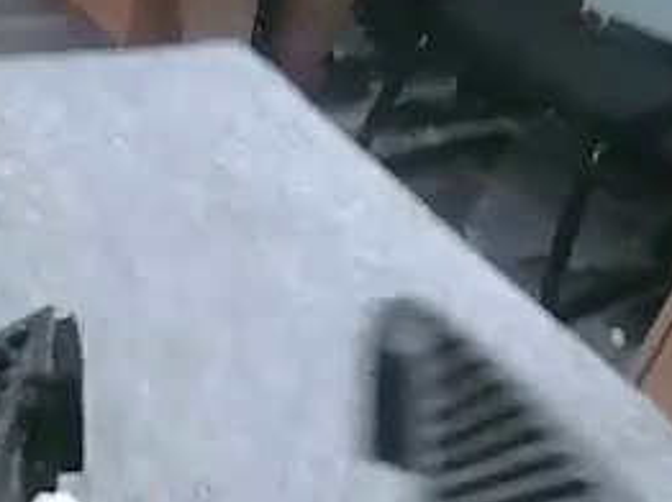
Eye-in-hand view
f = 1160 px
[request] How far are the spot at column 8, row 467 and the spot at column 519, row 236 from each other?
(A) 279mm
(B) 950mm
(C) 1754mm
(D) 515mm
[reply] C
[request] Between the spot at column 111, row 490 and the spot at column 291, row 96, which is nearer the lens?
(A) the spot at column 111, row 490
(B) the spot at column 291, row 96
[reply] A
[request] The spot at column 188, row 434 is how far from the camera?
(A) 474mm
(B) 683mm
[reply] A
[request] checking depth order, the spot at column 427, row 439 or the spot at column 519, row 236 nearer the camera?
(A) the spot at column 427, row 439
(B) the spot at column 519, row 236
[reply] A
